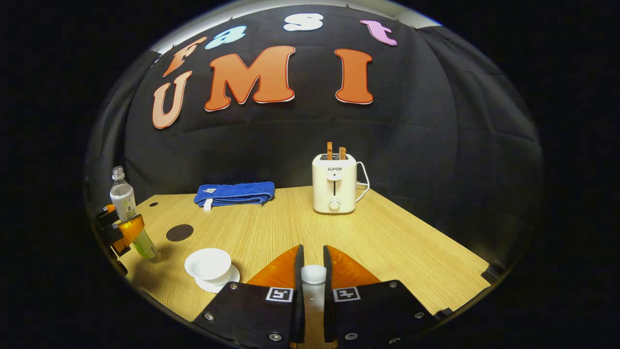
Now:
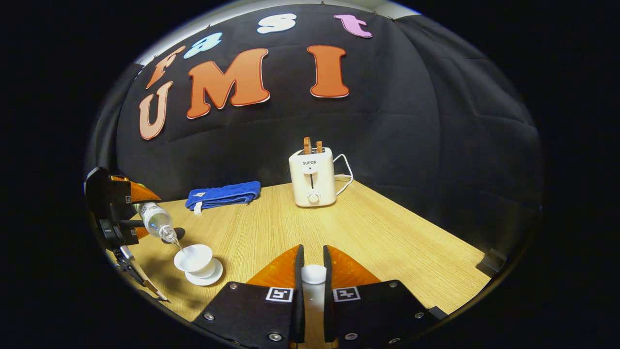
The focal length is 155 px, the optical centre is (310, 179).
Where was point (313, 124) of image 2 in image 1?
[334, 128]
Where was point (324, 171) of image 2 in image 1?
[348, 178]
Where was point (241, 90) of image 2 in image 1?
[265, 87]
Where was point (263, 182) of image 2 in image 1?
[277, 183]
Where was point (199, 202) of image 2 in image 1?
[210, 199]
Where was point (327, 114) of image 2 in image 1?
[350, 119]
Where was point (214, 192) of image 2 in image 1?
[225, 189]
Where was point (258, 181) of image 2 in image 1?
[272, 182]
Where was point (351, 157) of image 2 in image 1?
[369, 165]
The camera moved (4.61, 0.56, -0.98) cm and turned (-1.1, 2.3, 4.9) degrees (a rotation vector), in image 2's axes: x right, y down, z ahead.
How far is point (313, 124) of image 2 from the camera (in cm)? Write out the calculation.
In image 1: (334, 128)
Lens distortion: too large to triangulate
Depth: about 61.8 cm
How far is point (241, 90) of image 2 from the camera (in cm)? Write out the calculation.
In image 1: (265, 87)
Lens distortion: too large to triangulate
Depth: about 49.0 cm
